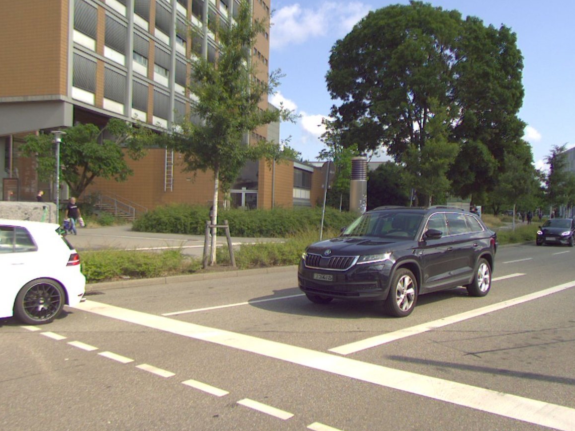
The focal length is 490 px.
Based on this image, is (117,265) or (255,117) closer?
(117,265)

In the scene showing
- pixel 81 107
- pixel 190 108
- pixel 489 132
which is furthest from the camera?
pixel 489 132

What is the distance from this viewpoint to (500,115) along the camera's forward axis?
122 feet

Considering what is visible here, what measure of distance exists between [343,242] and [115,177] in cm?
2426

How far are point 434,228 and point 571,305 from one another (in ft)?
8.55

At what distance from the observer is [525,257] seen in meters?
17.9

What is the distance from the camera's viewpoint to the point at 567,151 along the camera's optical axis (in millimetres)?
38392

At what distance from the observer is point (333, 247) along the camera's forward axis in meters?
7.33

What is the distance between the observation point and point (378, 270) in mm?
7105

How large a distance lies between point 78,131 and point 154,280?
22.0 m

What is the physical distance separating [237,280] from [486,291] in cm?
517

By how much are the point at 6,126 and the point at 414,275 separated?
3159 centimetres

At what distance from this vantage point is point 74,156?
29116mm

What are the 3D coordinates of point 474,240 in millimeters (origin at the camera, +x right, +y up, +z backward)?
(3388, -435, -9088)

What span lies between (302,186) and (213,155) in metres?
29.2

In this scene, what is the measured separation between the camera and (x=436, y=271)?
8.12 m

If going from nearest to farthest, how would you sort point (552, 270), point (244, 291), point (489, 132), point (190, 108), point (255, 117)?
point (244, 291) → point (190, 108) → point (255, 117) → point (552, 270) → point (489, 132)

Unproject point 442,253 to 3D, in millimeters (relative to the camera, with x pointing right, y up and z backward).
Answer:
(2557, -602, -8252)

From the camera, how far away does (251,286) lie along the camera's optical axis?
1022 cm

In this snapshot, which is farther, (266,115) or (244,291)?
(266,115)

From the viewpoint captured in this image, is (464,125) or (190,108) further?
(464,125)

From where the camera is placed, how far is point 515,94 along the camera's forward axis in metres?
38.0

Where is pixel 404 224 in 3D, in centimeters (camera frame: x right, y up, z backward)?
(240, -19, -1023)
